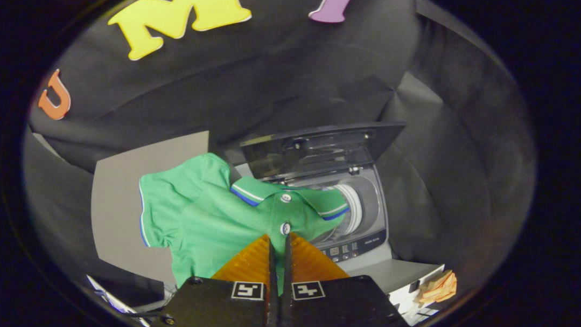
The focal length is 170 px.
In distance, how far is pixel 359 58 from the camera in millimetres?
507

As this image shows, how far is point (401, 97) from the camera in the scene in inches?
24.49

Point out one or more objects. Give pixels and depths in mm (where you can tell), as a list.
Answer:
- open washer (363,207): 524 mm
- green shirt (212,213)
- lid (320,145): 335 mm

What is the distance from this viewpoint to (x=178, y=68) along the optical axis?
1.192 ft

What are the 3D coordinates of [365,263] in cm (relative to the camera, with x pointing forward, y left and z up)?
(101.1, -58.4, -86.6)

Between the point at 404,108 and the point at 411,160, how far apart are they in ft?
0.991

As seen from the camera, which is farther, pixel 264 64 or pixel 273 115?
pixel 273 115

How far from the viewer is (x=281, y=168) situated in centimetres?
41.5

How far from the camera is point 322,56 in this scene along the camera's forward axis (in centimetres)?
50.0

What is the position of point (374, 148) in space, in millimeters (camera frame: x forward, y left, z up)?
(407, -216, 45)

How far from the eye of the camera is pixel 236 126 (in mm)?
824

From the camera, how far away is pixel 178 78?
0.403 meters

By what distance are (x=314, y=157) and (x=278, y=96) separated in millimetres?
442

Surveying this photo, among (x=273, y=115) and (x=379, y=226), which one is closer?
(x=379, y=226)

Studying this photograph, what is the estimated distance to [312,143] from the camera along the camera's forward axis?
0.328 metres

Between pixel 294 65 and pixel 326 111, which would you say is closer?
pixel 294 65

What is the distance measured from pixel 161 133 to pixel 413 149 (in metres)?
1.234

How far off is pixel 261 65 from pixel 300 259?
604 mm
